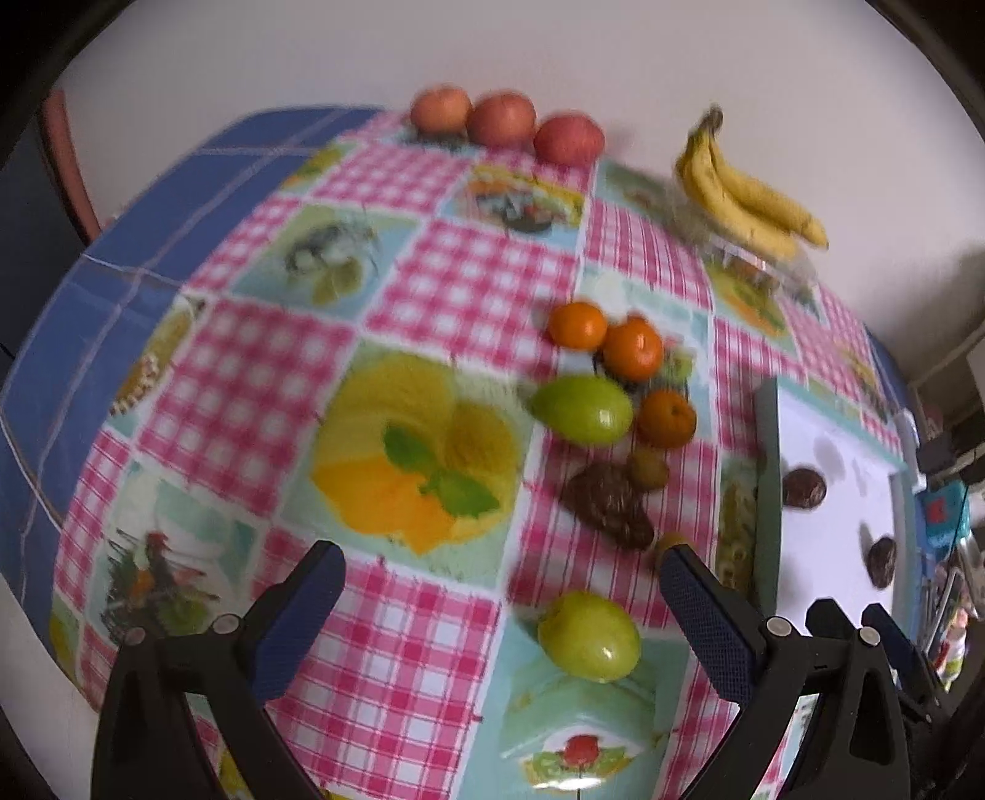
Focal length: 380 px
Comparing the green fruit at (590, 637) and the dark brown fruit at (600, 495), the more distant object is the dark brown fruit.
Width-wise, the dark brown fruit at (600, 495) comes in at 0.028 m.
